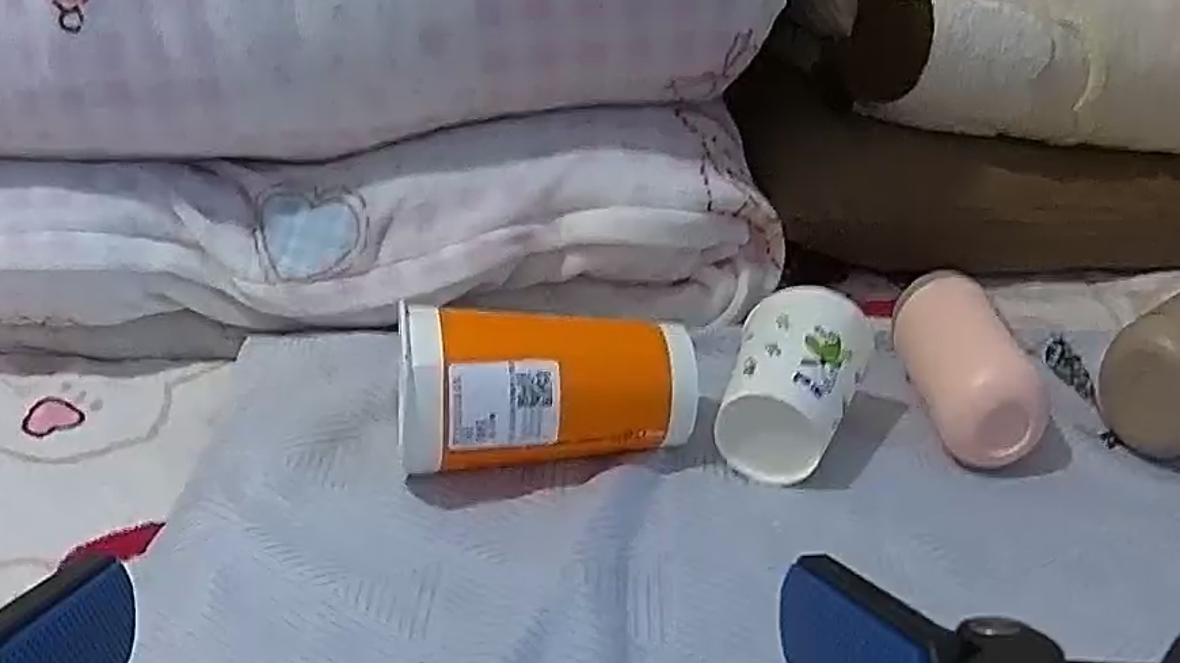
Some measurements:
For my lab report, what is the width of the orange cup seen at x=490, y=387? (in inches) 2.6 inches
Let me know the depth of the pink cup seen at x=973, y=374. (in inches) 17.4 inches
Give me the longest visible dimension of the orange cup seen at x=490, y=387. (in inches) 5.4 inches
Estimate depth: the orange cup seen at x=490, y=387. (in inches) 17.5 inches
